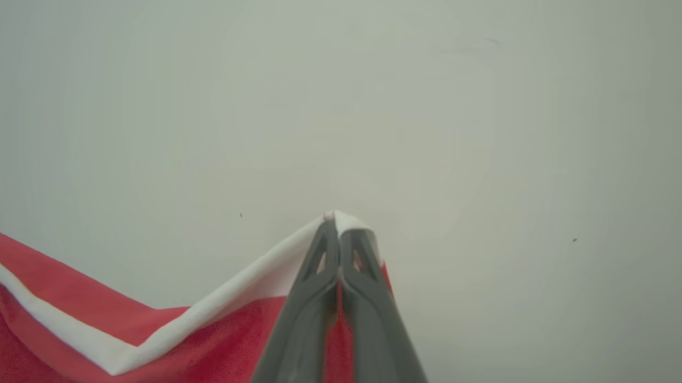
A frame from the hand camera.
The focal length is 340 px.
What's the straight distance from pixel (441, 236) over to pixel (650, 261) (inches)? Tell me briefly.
A straight line from pixel (441, 236) to pixel (650, 261) would be 12.8 in long.
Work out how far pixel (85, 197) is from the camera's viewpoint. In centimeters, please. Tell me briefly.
Pixel (85, 197) lies at roughly 76.3 cm from the camera.
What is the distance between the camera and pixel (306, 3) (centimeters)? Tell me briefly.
The distance from the camera to pixel (306, 3) is 50.1 cm.
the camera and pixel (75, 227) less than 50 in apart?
yes
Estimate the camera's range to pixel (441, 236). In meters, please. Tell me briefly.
Pixel (441, 236) is at a depth of 0.569 m.
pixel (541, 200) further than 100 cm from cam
no
